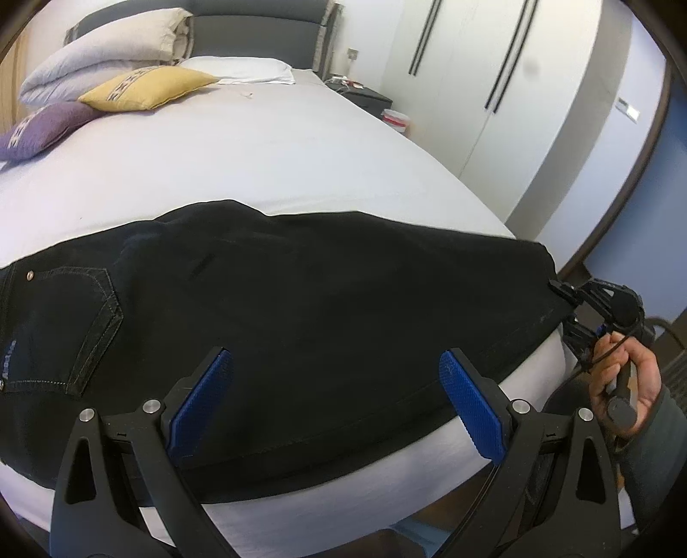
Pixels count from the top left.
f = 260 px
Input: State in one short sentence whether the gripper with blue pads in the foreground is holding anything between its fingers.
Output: The foreground gripper is open and holds nothing between its blue pads.
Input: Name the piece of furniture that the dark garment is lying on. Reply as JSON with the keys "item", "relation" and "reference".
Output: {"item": "black pants", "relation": "on", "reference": "bed"}
Input: What's the depth of the bed at (300, 141) in this frame? Answer in a sentence.
Output: The distance between the camera and the bed at (300, 141) comes out to 53.3 centimeters.
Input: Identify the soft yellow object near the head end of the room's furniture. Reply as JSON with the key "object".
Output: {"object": "pillow"}
Input: How far back from the lens is the surface at (229, 456)? Answer in a sentence.
Output: Looking through the camera, the surface at (229, 456) is about 13.2 centimeters away.
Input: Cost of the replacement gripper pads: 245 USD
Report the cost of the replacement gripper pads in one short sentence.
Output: The replacement gripper pads cost 245 USD.
Input: How far does the camera sit from the black pants at (300, 308)? Answer in a sentence.
Output: Measured from the camera, the black pants at (300, 308) are 22.6 centimeters away.
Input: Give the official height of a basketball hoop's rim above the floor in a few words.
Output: 10 feet (about 3.05 metres)
